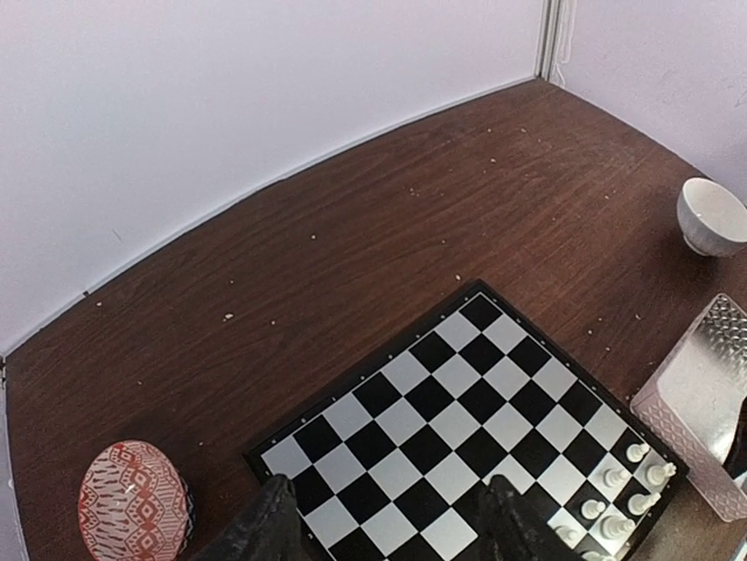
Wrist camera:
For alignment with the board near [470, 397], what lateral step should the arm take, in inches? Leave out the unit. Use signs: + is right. 2.8
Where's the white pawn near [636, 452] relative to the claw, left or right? right
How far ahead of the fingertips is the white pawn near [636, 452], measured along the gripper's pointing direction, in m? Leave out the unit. 0.129
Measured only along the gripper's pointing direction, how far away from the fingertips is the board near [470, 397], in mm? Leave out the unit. 191
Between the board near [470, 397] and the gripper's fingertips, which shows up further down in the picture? the gripper's fingertips
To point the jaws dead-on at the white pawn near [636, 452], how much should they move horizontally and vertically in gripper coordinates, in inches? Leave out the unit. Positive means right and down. 8.4, 5.9
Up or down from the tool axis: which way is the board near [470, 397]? down
